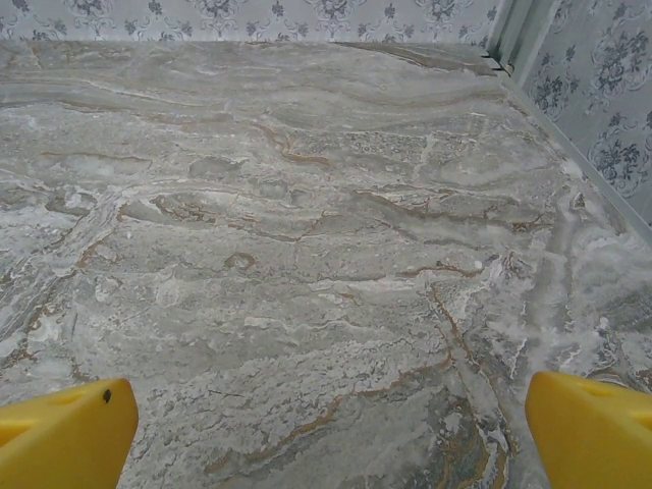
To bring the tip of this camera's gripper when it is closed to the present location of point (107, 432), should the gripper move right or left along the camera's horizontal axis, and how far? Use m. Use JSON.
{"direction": "left", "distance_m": 0.047}

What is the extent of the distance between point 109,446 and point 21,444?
2.4 cm

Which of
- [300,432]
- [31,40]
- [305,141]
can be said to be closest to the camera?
[300,432]

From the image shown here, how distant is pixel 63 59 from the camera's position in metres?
0.32

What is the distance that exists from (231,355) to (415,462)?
0.271 ft

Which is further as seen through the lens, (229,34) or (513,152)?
(229,34)

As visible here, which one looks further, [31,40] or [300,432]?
[31,40]

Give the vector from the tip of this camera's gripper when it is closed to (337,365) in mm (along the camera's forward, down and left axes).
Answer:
(74, 15, -3)

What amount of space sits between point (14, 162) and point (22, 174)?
0.047 feet

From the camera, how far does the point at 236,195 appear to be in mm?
231

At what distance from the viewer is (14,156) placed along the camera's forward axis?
0.788 feet

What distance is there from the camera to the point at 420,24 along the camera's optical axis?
0.43m

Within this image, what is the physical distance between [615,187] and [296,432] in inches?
13.56

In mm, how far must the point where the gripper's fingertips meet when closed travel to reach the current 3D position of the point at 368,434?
69

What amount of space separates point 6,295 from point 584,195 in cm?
32.4

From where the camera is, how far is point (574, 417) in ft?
0.25

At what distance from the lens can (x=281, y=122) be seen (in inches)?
11.18

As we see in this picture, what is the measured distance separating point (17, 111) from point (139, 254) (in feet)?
0.56

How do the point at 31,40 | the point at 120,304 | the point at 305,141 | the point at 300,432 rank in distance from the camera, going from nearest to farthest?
the point at 300,432, the point at 120,304, the point at 305,141, the point at 31,40

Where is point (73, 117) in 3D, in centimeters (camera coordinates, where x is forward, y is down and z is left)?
(27.2, -8.8, 17.5)

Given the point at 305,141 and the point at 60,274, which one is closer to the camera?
the point at 60,274

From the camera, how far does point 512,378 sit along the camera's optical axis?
16.9cm

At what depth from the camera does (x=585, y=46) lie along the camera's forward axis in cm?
36.4

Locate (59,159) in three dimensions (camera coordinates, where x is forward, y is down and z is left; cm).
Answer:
(24.2, -5.3, 16.4)

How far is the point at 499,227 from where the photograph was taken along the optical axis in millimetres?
229

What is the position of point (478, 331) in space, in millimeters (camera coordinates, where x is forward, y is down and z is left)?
(183, 40, -70)

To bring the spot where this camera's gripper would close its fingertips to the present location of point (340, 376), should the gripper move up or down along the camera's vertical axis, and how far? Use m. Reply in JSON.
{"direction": "down", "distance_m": 0.019}
